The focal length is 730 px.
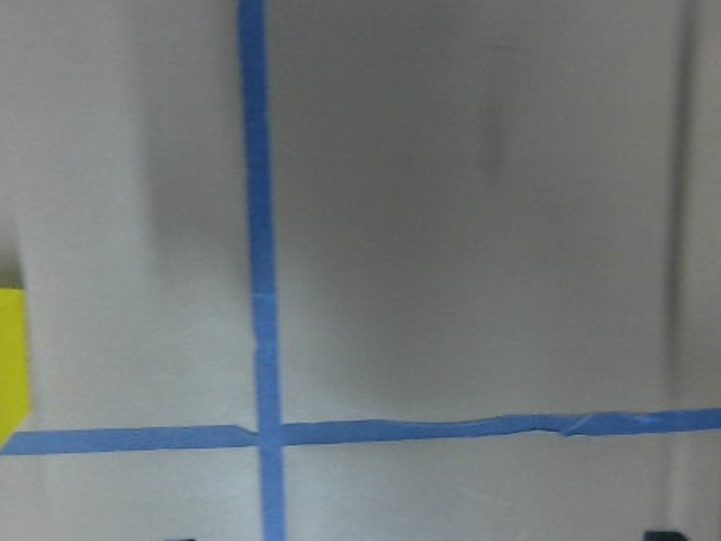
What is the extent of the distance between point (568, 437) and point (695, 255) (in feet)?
0.308

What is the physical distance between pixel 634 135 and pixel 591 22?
47mm

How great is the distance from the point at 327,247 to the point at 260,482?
104 mm

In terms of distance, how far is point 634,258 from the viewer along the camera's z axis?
0.303m

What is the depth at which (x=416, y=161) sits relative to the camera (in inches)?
11.24

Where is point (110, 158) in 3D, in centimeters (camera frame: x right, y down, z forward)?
(-9.4, -4.2, 27.3)

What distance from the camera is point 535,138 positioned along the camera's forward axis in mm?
289

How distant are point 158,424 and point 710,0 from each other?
0.908ft

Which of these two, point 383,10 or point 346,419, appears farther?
point 346,419

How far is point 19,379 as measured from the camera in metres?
0.275

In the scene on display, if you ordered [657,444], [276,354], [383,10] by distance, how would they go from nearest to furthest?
[383,10] → [276,354] → [657,444]

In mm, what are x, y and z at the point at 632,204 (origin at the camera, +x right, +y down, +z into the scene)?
(111, -27, 299)

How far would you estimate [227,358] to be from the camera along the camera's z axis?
0.292m

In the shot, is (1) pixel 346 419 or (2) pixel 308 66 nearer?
(2) pixel 308 66

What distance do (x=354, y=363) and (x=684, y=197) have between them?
15.2cm

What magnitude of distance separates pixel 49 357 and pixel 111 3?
13.6cm

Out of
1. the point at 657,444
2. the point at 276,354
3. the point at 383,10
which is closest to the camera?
the point at 383,10

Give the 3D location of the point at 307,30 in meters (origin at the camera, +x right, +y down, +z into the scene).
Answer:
(-0.020, -0.089, 0.272)

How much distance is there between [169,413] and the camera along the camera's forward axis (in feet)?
0.965

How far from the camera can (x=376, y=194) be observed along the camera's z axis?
0.286 meters

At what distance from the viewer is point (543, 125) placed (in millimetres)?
288

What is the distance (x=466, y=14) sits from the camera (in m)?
0.277
